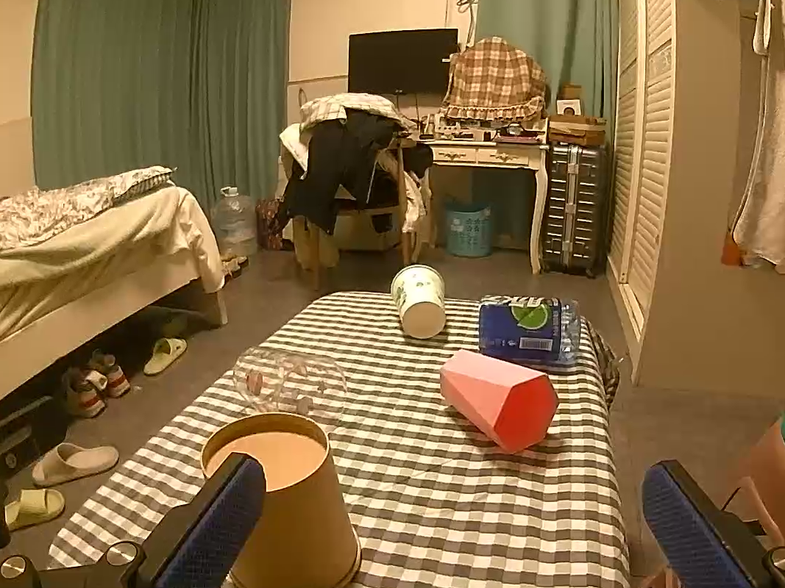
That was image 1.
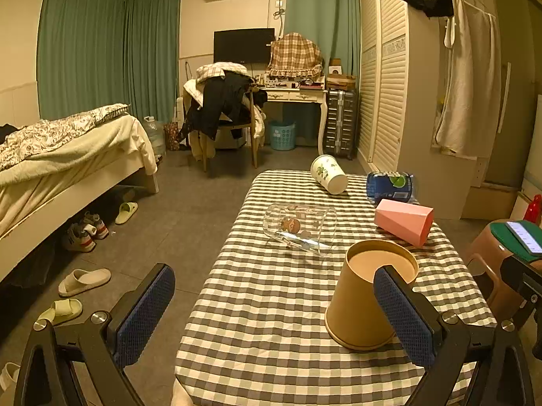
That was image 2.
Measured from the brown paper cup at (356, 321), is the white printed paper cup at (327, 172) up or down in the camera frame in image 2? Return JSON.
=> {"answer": "up"}
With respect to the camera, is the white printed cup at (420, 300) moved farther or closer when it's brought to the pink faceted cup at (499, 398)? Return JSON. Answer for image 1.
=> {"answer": "closer"}
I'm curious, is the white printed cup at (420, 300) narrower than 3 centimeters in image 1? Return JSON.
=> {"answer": false}
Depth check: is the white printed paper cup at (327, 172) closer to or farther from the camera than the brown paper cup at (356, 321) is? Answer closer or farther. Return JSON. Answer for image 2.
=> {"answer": "farther"}
